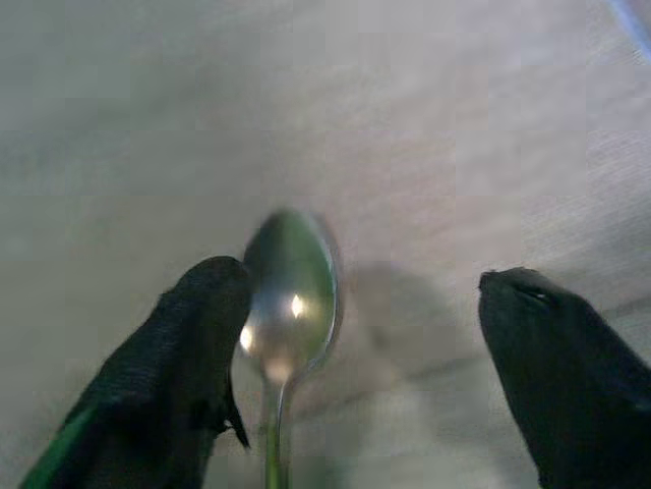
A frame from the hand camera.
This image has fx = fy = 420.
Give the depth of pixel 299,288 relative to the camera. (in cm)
roughly 15.9 cm

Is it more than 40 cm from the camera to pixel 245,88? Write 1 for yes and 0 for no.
0

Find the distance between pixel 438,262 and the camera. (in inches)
roughly 6.4 in

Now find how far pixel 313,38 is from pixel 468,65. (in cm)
roughly 7.1 cm

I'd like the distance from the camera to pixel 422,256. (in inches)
roughly 6.5 in

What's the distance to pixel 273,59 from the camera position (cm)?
roughly 19.6 cm

